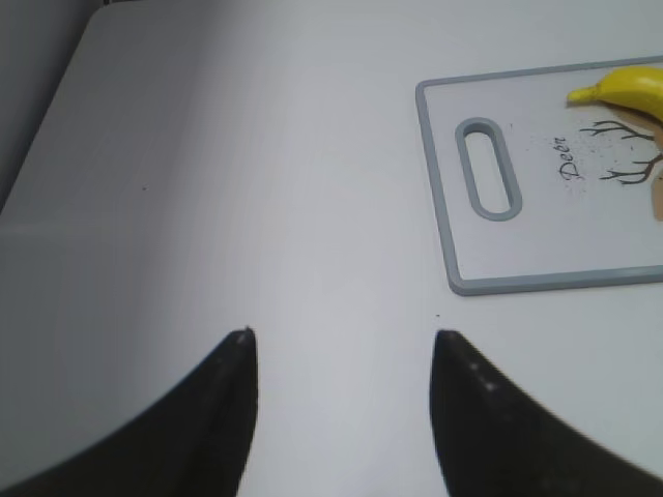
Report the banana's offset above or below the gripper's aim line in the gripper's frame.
3.7 cm up

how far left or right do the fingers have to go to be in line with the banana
24.6 cm right

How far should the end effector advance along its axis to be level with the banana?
34.4 cm

